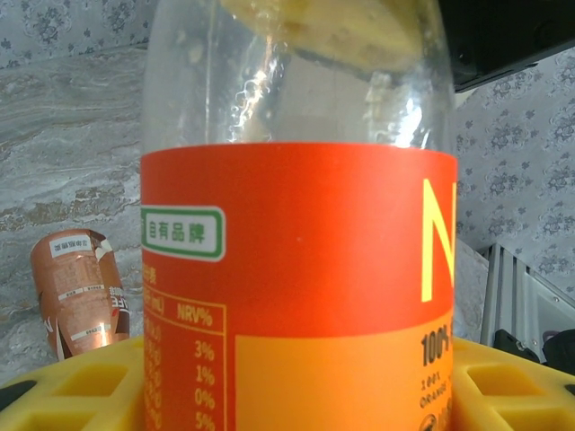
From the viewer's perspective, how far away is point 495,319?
53.3 centimetres

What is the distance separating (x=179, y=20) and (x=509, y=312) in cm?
64.5

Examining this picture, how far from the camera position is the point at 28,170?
1.198ft

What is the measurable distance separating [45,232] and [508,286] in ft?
2.209

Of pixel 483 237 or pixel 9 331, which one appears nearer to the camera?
pixel 9 331

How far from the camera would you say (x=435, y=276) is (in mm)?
55

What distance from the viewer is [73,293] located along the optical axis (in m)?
0.255

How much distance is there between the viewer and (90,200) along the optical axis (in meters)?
0.373

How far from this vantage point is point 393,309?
4.9cm

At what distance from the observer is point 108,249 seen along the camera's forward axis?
301mm

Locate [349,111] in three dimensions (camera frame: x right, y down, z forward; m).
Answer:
(0.009, -0.016, 0.055)

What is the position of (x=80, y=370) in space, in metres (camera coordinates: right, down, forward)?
(-0.041, 0.030, 0.068)

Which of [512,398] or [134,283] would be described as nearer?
[512,398]

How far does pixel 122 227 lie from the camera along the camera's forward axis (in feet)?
1.212

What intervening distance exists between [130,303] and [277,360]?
0.323 meters

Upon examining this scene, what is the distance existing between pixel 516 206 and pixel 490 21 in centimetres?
63.5

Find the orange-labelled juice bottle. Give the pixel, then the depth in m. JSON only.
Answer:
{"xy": [296, 287], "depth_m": 0.046}

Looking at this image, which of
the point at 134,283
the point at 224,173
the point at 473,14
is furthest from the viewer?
the point at 134,283
